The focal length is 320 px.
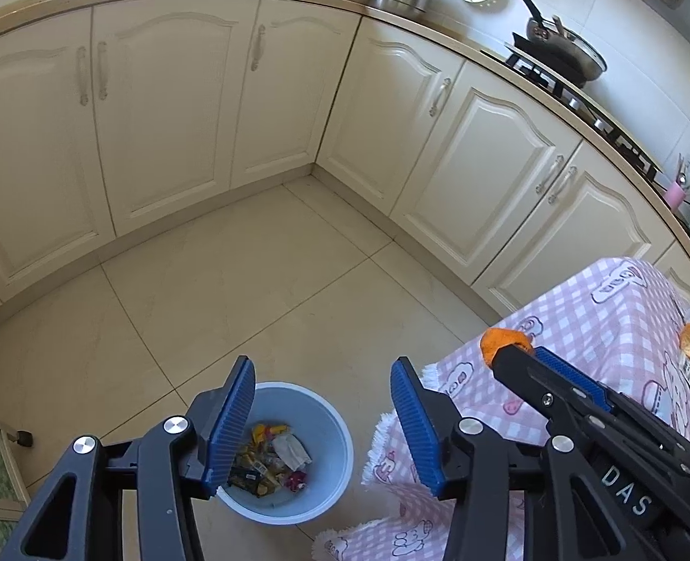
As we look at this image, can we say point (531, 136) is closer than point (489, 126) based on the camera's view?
Yes

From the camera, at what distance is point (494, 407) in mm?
270

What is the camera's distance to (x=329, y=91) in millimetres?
1060

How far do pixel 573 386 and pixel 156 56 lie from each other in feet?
2.79

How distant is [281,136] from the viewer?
1.07 m

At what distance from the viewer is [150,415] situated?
2.031 feet

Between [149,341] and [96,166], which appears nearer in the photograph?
[96,166]

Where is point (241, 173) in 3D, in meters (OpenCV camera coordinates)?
(-0.356, -0.374, 1.052)

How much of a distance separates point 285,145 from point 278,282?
1.715 ft

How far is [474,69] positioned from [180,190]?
0.96 metres

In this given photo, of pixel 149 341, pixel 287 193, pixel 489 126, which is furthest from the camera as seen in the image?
pixel 287 193

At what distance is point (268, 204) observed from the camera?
1.19 m

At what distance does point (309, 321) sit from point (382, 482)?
60.1 cm

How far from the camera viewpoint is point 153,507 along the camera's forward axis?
0.04 m

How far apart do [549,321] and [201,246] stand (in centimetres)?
96.5

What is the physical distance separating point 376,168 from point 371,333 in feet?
2.00

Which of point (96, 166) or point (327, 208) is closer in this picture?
point (96, 166)

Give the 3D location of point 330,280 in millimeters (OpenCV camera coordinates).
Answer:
(-47, 0, 1060)

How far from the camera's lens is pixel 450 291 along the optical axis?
120.8 centimetres

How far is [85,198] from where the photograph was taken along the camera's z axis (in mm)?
614

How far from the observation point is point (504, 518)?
47 mm

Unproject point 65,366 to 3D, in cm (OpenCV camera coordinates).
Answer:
(-71.8, 22.6, 58.7)

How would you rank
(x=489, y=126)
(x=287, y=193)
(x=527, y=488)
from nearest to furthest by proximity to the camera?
1. (x=527, y=488)
2. (x=489, y=126)
3. (x=287, y=193)
